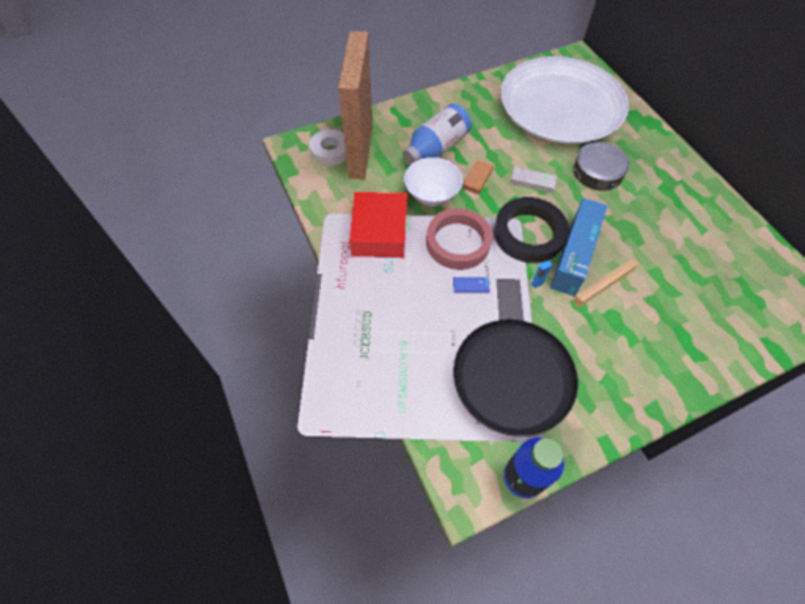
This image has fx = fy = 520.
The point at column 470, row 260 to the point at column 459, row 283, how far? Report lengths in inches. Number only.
1.5
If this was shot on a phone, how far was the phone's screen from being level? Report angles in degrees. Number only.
30
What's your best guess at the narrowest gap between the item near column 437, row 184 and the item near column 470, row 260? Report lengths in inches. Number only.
0.5
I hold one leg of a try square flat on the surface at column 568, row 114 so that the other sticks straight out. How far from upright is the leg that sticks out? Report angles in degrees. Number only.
0
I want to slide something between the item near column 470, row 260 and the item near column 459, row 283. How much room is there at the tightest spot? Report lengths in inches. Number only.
0.6
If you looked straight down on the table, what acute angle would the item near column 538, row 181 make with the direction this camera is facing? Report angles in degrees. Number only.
75
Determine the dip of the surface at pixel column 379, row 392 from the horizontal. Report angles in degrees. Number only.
0
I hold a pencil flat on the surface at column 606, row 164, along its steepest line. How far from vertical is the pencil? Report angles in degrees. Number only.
90
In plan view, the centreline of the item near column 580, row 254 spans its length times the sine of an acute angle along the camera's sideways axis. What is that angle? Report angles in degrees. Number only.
23
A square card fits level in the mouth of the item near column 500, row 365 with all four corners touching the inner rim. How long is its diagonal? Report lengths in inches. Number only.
6.4
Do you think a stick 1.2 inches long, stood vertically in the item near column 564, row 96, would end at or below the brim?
No.
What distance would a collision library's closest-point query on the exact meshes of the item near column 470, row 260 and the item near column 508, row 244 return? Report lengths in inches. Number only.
0.3
